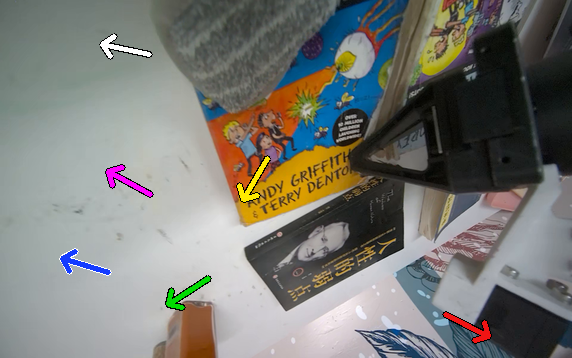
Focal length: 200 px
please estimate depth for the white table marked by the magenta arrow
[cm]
Its depth is about 11.6 cm.
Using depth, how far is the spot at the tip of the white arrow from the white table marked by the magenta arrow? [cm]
Around 6.2 cm, point to point.
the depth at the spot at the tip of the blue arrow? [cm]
About 13.3 cm from the camera.
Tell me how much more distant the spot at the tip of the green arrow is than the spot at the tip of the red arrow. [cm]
The gap is 9.5 cm.
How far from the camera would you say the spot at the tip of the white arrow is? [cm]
Looks like 9.2 cm.
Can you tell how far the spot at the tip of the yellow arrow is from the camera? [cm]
The depth is 14.9 cm.
